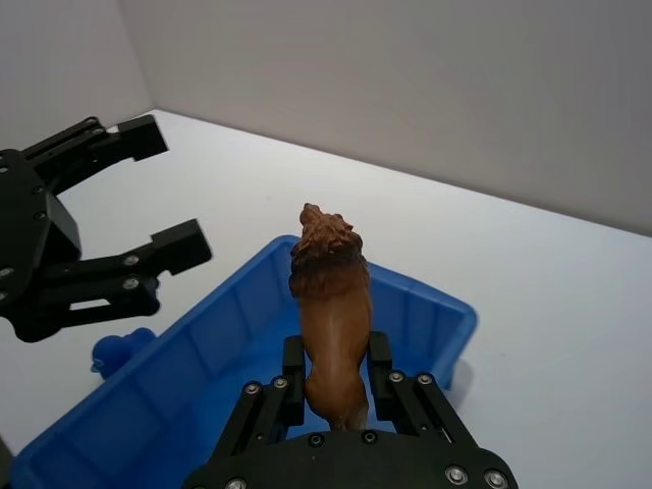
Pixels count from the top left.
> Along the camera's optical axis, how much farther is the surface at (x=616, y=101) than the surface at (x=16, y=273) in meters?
0.223 m
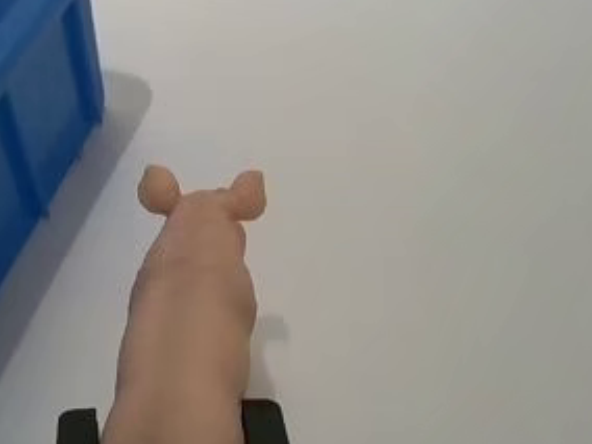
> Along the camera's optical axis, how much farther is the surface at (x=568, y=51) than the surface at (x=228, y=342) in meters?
0.147 m
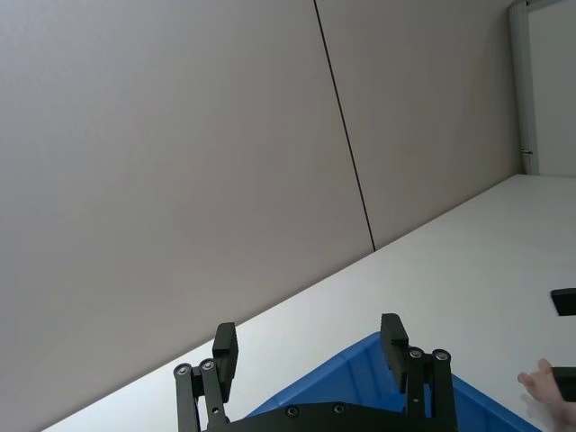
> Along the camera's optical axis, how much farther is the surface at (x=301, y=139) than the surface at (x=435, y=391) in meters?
0.412 m
